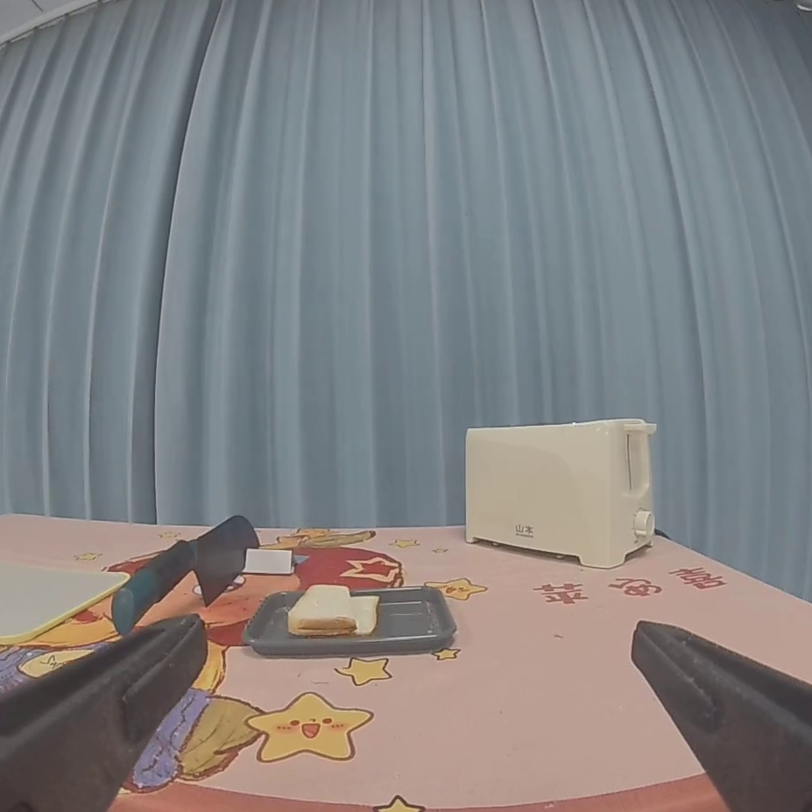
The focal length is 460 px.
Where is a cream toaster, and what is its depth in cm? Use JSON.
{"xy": [566, 489], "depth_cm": 48.9}
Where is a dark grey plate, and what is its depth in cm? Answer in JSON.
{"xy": [414, 620], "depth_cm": 34.8}
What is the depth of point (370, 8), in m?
1.322
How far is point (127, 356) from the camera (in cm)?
122.4
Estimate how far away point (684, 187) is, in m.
1.228
